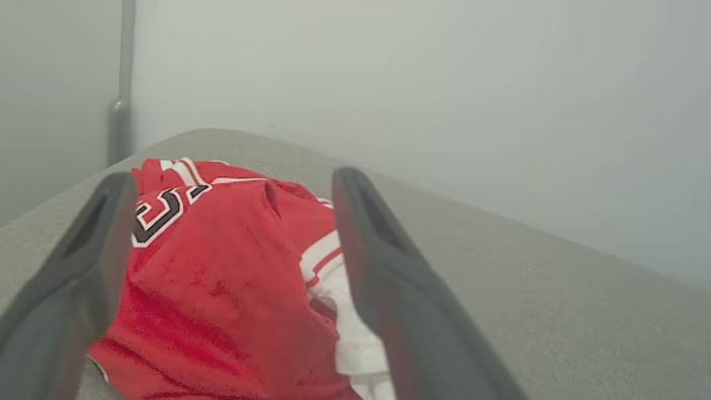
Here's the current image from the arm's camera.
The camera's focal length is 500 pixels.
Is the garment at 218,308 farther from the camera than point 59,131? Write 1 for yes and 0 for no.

0

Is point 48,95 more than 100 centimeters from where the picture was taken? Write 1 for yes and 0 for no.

0

